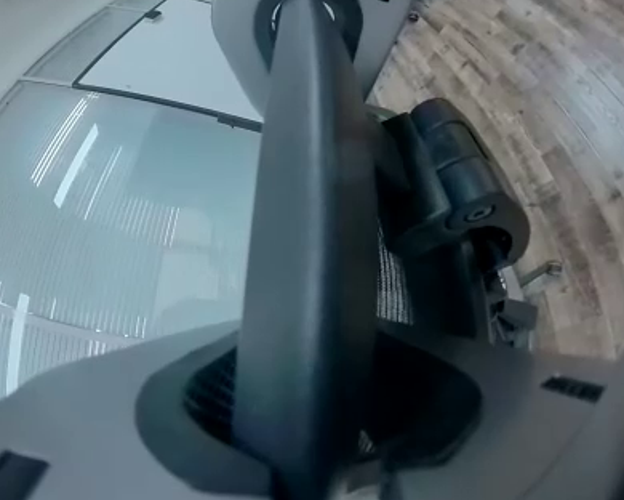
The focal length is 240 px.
Between the spot at (119, 305) and the spot at (210, 48), the object deeper in the scene is the spot at (210, 48).
In the comparison between the spot at (132, 148) and the spot at (466, 103), the closer to the camera is the spot at (132, 148).
The direct distance between the spot at (447, 53) and the spot at (188, 26) works out to 145 centimeters.
